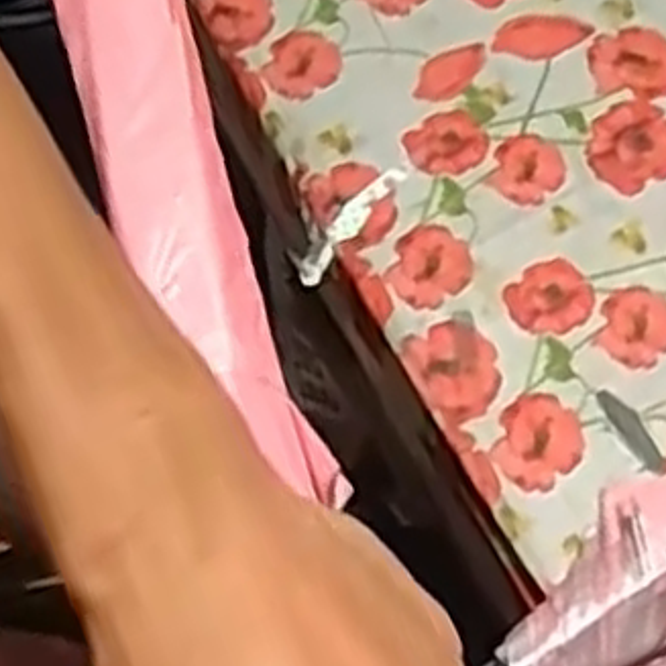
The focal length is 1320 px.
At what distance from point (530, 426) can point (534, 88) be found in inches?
7.59

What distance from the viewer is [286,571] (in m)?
0.309

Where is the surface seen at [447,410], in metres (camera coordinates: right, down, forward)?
(0.051, 0.034, 0.594)

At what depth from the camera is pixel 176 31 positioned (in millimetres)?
440

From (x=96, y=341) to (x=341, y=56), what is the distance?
0.415 m

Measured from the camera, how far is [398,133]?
0.665 meters

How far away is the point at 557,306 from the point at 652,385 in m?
0.058

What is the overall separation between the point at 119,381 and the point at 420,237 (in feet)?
1.123

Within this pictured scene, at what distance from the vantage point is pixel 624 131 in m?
0.666

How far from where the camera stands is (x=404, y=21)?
2.311 ft

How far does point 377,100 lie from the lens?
0.678 m

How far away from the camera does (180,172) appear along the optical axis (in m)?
0.417

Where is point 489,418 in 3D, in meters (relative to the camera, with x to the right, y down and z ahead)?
(0.070, 0.038, 0.593)

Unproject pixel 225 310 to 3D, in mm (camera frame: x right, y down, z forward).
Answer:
(-32, -7, 395)

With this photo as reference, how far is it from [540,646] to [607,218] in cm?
22.2

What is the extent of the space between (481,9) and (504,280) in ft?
0.572

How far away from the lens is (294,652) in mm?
303

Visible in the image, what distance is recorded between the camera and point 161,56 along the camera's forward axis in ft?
1.441
